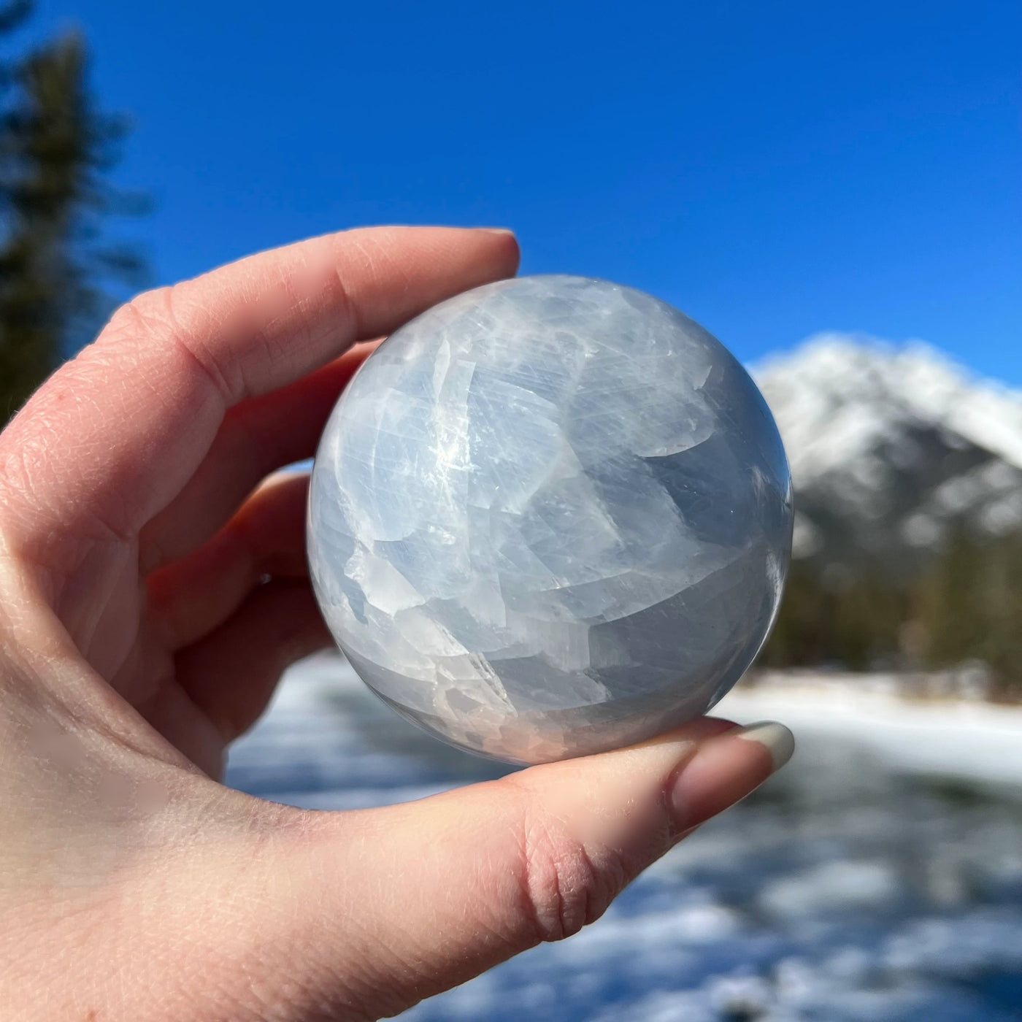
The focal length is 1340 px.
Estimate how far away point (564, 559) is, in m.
0.17
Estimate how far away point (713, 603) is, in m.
0.17
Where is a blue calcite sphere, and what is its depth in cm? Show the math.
Pixel: (550, 517)
Edges: (350, 661), (750, 382)
Apparent size = sqrt((750 - 350)^2 + (661 - 382)^2) = 488 px
True size: about 6.3 cm
Depth = focal length * true size / apparent size = 1340 * 6.3 / 488 = 17.3 cm
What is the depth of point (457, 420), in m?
0.17
